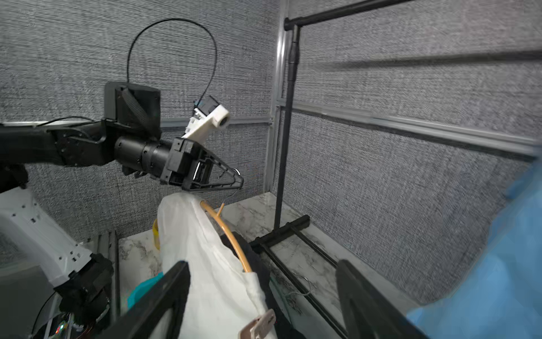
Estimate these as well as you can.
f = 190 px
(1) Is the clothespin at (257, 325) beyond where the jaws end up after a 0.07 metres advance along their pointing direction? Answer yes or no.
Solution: No
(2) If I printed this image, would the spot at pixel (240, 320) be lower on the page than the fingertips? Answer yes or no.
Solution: Yes
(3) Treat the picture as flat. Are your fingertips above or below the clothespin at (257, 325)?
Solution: Above
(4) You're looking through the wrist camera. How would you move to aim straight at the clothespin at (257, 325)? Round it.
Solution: Left 0.01 metres / down 0.14 metres
